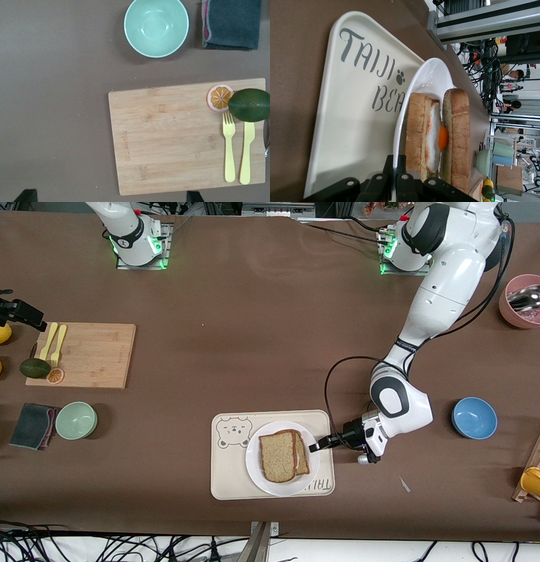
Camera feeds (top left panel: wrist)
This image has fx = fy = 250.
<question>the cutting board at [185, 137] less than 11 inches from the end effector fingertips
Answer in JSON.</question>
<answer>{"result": false}</answer>
